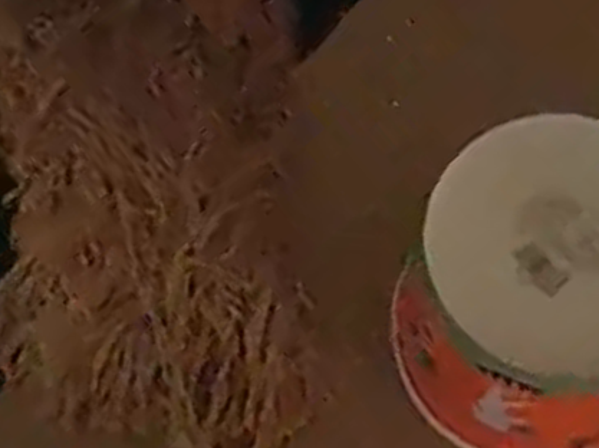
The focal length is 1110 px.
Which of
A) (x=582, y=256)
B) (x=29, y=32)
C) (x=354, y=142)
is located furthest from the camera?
(x=354, y=142)

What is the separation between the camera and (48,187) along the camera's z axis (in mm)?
637

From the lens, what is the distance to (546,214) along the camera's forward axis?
0.514 meters

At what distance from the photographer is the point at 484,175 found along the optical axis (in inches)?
20.40

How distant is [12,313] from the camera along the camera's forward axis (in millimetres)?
648

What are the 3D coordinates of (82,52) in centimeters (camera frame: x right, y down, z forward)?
(-12.2, -9.7, 62.4)

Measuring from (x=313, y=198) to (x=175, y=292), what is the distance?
11.6 cm

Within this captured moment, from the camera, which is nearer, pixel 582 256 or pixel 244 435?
pixel 582 256

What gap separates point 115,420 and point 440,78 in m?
0.325

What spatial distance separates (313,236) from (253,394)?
0.113 meters

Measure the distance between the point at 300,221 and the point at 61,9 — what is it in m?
0.187

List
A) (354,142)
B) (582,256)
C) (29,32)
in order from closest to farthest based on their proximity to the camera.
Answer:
1. (582,256)
2. (29,32)
3. (354,142)

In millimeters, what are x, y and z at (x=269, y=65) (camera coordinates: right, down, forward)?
(-19, -102, 708)

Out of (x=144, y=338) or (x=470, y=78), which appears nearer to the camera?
(x=144, y=338)

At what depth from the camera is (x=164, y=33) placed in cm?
66.4

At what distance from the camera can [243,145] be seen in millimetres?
658

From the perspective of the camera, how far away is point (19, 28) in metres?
0.601

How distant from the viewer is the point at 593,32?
2.455 feet

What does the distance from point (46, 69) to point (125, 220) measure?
0.094m

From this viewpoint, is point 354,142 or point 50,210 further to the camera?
point 354,142

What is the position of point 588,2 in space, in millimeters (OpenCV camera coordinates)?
(198, -152, 748)

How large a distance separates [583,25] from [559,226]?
0.935ft

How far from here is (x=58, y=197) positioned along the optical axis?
2.085ft
